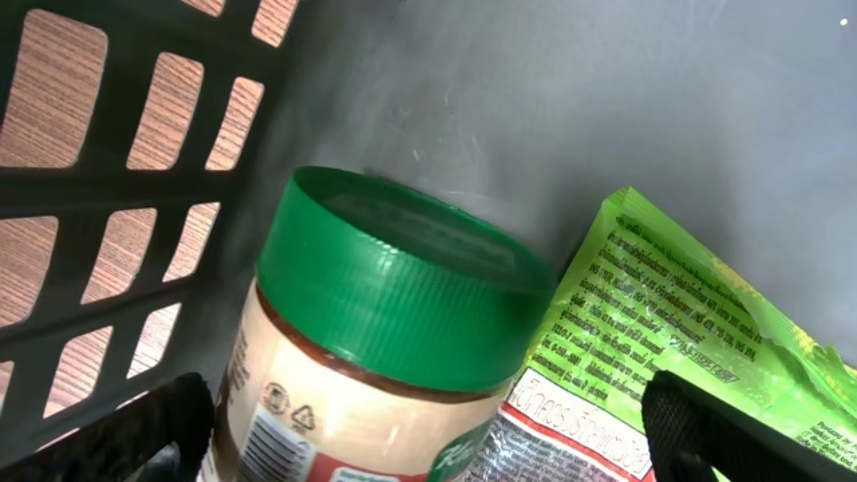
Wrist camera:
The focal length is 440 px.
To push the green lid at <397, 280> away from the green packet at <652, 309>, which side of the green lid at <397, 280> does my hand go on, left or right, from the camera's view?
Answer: right
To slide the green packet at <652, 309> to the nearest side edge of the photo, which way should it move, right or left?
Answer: right
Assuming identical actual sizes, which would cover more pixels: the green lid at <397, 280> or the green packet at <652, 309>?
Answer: the green lid
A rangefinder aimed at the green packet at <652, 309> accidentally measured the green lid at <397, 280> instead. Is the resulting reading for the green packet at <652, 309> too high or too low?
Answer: too low
